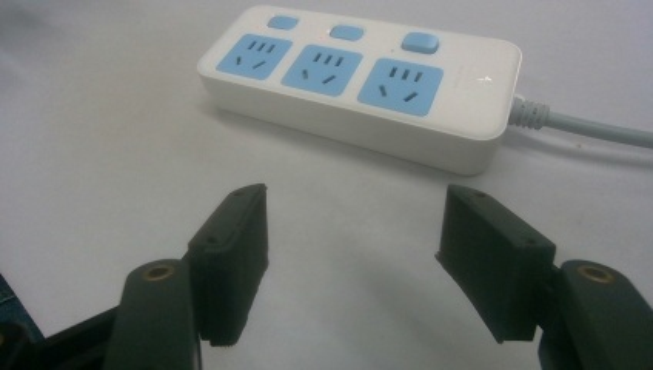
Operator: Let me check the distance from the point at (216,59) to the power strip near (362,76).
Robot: I get 3.4 in.
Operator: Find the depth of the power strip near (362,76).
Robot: Approximately 6.6 in.
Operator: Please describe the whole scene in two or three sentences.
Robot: A white power strip with three light blue socket panels and three blue switches rests on a pale, plain surface. A grey cord runs from its right end out of view. In the foreground, two dark gripper fingers are held apart, with nothing grasped between them.
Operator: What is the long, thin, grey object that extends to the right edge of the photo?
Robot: It is a power cord.
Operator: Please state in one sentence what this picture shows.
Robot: The picture shows a white power strip with blue socket panels on a pale surface, with the two dark fingers of a gripper in the foreground.
